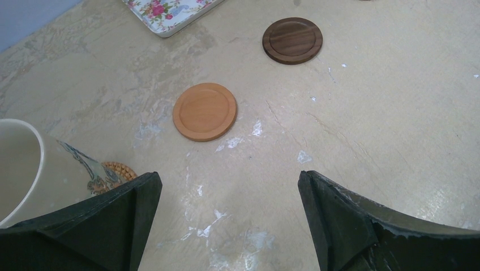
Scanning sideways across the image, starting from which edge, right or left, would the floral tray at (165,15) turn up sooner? left
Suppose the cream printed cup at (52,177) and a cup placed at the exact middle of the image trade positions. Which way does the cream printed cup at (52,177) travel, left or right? right
